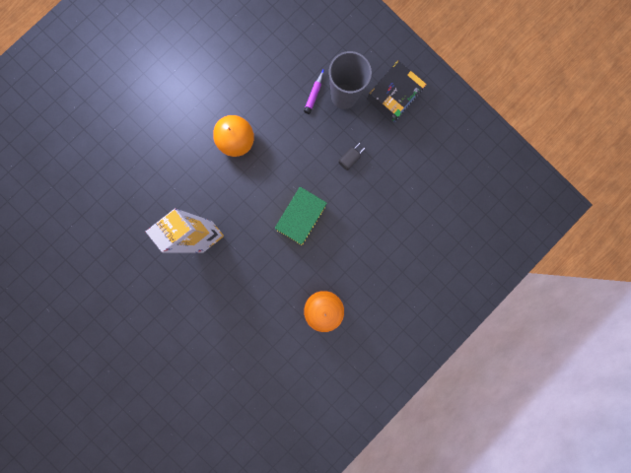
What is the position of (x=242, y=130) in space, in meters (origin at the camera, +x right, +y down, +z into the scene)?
(-0.125, -0.180, 0.596)

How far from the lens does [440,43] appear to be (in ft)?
5.440

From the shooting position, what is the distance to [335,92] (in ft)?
1.954

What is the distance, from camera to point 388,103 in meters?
0.641

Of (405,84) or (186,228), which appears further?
(405,84)

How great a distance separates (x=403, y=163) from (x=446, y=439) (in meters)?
0.673

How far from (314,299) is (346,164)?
0.248m

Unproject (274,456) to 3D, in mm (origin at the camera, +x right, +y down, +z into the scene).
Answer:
(-73, 396, 631)

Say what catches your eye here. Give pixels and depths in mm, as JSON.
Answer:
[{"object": "cup", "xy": [348, 78], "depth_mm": 643}, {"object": "marker", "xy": [314, 95], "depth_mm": 652}, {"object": "charger", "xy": [350, 158], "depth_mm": 639}, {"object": "sponge", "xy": [301, 216], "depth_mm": 613}]

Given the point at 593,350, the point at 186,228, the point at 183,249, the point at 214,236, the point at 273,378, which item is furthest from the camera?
the point at 593,350

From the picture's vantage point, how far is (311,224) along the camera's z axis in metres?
0.613

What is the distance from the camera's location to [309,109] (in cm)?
65.0

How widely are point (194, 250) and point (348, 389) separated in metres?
0.369

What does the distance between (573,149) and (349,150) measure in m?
1.551

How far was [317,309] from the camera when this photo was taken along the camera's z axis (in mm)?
584

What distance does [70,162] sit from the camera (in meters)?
0.646

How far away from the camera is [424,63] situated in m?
0.674

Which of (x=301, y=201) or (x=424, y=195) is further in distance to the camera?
(x=424, y=195)
